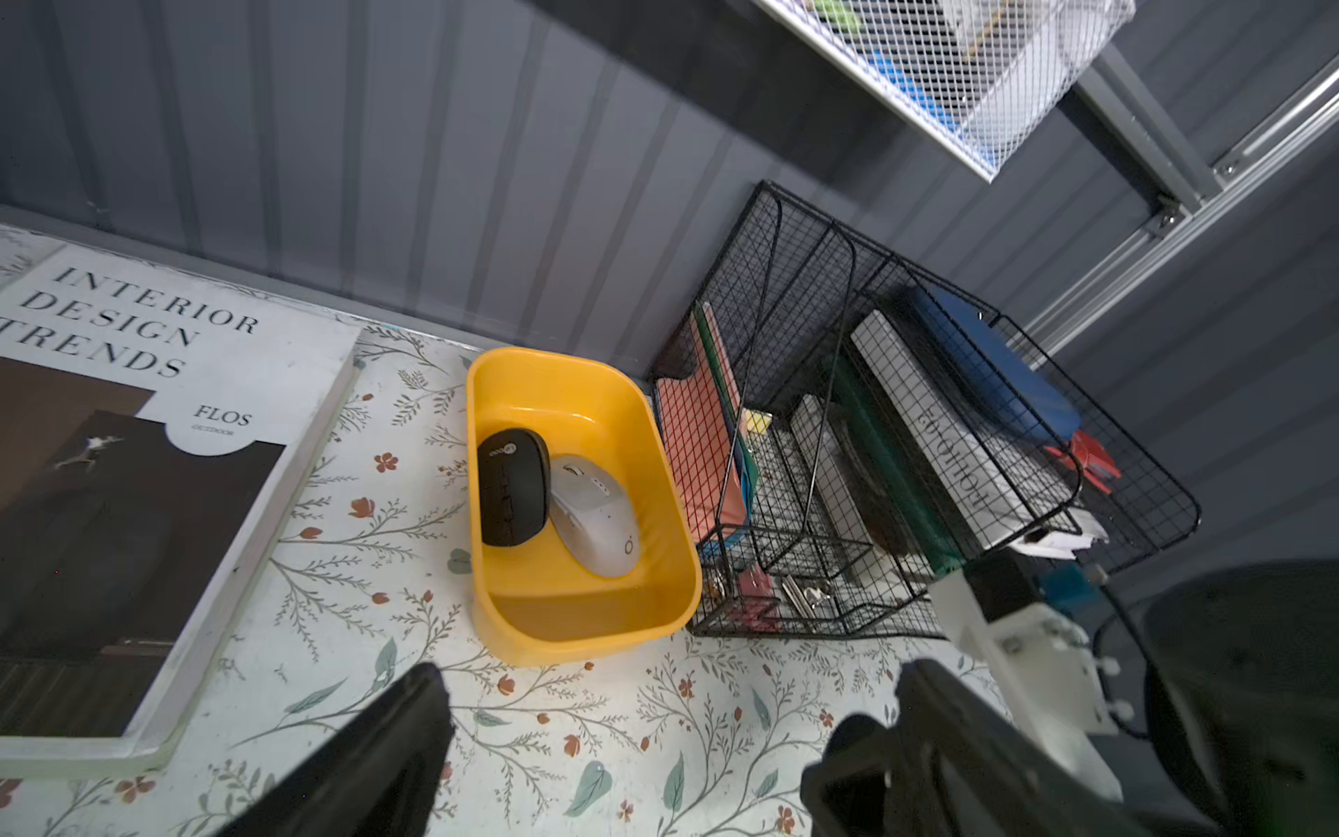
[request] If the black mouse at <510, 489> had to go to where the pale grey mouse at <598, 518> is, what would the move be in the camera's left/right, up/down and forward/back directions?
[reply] right by 62 mm, then down by 25 mm, then forward by 24 mm
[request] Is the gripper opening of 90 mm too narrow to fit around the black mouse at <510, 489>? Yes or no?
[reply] no
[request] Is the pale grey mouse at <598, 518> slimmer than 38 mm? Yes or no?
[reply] no
